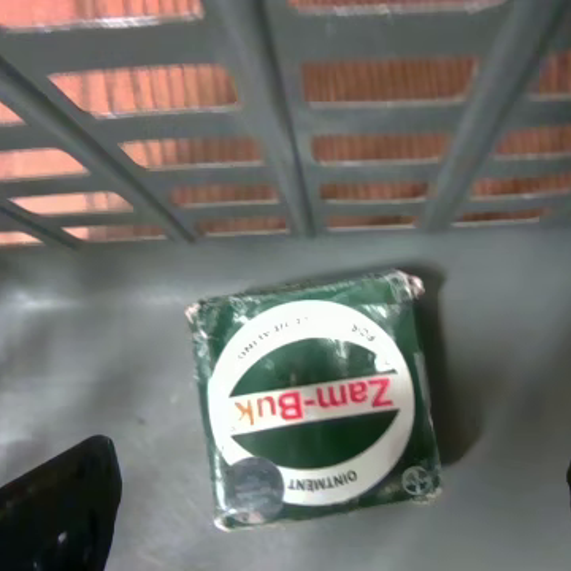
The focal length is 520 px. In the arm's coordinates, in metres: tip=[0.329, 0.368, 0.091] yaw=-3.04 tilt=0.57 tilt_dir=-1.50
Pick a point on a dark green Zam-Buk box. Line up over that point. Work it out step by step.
Dark green Zam-Buk box: at (310, 359)
Going straight down, the gripper lands at: (333, 428)
Gap right in the picture: about -0.007 m
Gap up in the picture: about 0.019 m
Picture right, in the arm's axes = (cos(yaw), sin(yaw)) = (cos(-3.04), sin(-3.04)) = (-0.995, -0.101)
Picture up, in the arm's axes = (-sin(yaw), cos(yaw)) = (0.101, -0.995)
Move = gap right * picture right + gap up * picture up = -0.007 * (-0.995, -0.101) + 0.019 * (0.101, -0.995) = (0.009, -0.018) m
Target = tip + move = (0.329, 0.368) + (0.009, -0.018) = (0.338, 0.350) m
Length of the move = sqrt(0.009^2 + (-0.018)^2) = 0.02012 m
Lined up before moving (within 0.02 m)? 0.02012 >= 0.02, so no
